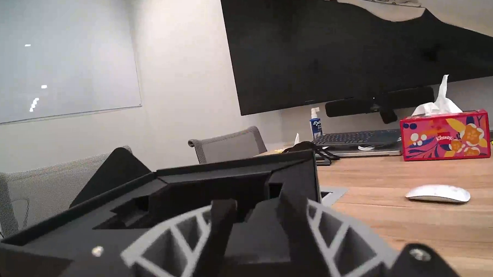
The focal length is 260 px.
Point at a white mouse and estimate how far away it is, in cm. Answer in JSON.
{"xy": [434, 193], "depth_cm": 44.4}
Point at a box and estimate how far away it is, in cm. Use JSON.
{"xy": [444, 135], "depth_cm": 67.0}
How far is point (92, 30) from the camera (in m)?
2.264
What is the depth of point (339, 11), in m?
1.144
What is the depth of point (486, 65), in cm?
84.0
